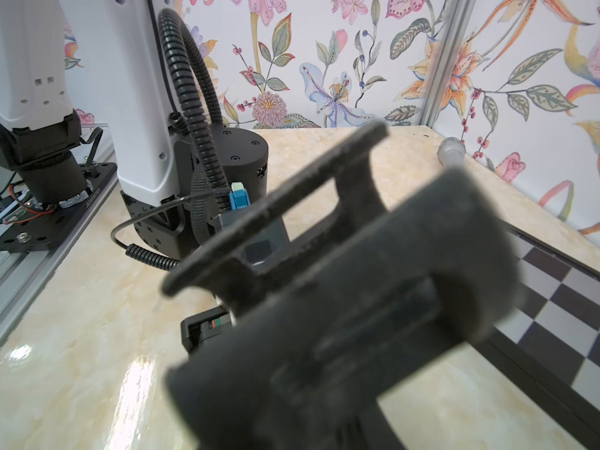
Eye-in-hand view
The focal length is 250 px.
pixel (485, 380) distance from lens: 250 mm
pixel (339, 17) depth value: 540 mm
pixel (103, 328) distance to camera: 276 mm
